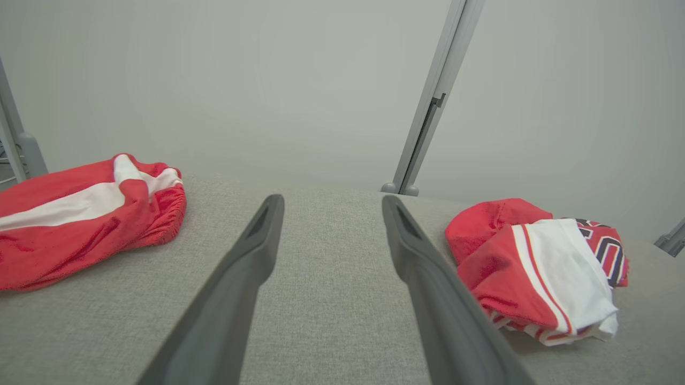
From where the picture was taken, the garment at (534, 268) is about 216 millimeters away.
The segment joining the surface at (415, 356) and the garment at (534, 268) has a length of 124 millimeters.
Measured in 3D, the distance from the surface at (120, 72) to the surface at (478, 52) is 816 millimeters.
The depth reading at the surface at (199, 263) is 242 millimeters.
